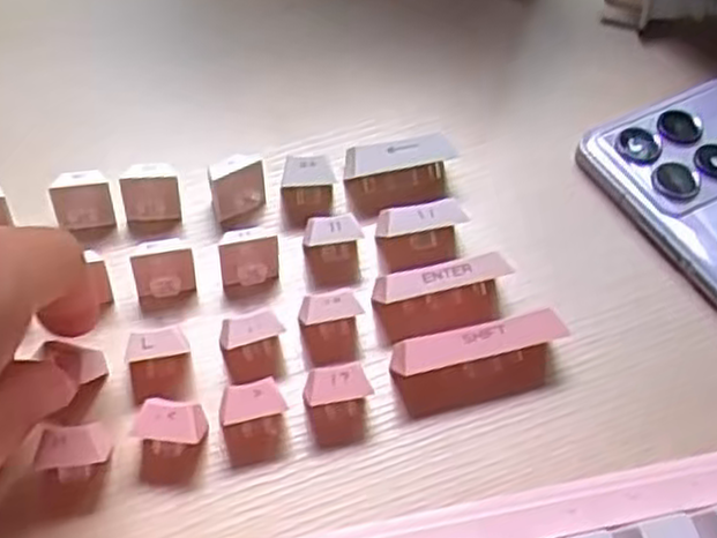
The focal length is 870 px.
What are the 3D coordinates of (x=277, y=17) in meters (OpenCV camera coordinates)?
(-0.032, -0.098, 0.341)

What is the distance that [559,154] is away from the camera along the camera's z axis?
0.313 m

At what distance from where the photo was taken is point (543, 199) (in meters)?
0.300

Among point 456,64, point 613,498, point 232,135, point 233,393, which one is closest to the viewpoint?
point 613,498

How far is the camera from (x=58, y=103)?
0.313 meters

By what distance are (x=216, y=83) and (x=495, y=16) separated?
0.119 metres

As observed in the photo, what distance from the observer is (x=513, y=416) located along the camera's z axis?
251 mm

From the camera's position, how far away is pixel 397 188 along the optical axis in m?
0.292

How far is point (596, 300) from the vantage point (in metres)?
0.277

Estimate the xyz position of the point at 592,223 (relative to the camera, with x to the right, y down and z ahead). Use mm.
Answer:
(78, -15, 292)

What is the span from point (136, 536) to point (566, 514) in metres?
0.107

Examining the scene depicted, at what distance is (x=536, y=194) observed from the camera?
0.301 meters

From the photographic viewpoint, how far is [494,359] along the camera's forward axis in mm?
253

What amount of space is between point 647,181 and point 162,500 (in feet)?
0.605

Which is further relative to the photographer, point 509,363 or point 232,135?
point 232,135

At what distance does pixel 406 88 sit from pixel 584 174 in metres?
0.075

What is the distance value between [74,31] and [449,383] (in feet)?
0.654

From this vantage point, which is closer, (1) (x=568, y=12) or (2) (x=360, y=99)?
(2) (x=360, y=99)

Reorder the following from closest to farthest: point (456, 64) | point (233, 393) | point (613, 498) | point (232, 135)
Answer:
point (613, 498) < point (233, 393) < point (232, 135) < point (456, 64)

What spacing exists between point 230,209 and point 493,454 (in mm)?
111

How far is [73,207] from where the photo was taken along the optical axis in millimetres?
269

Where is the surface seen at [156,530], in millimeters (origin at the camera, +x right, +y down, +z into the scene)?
(-52, 67, 222)

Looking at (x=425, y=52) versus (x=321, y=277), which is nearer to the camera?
(x=321, y=277)
